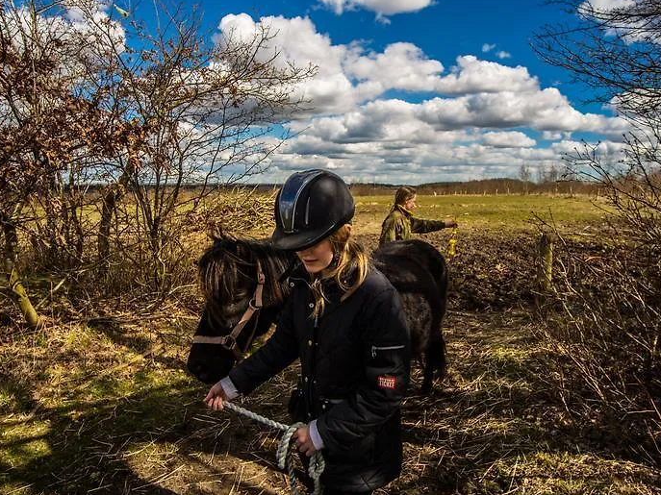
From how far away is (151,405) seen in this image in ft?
14.3

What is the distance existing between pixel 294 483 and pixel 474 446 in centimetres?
196

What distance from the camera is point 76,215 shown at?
6241 millimetres

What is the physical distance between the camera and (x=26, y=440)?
12.6ft

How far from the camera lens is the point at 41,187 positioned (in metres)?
5.38

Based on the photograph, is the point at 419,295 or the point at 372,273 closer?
the point at 372,273

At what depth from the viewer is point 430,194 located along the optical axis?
50.7m

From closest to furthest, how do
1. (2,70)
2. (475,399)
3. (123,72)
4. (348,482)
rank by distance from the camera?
(348,482)
(475,399)
(2,70)
(123,72)

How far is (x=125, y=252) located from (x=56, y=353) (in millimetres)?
1762

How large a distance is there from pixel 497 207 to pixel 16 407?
2786 cm

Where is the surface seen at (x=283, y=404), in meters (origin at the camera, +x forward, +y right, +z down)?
(4.24, -0.46, 1.58)

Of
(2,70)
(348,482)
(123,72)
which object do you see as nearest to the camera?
(348,482)

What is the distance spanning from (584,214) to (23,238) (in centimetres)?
2501

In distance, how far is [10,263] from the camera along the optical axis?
5.36m

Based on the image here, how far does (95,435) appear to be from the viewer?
3883 mm

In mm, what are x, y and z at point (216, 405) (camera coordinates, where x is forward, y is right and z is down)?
(1974, -524, 734)

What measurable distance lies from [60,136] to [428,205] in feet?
95.1

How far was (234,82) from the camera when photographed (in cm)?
659

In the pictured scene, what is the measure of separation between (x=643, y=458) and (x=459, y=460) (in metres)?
1.26

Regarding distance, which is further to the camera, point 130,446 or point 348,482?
point 130,446

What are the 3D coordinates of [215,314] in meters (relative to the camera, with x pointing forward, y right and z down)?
(2.74, -0.74, 0.43)

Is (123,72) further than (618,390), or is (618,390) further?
(123,72)

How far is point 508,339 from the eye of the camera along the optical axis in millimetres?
5080
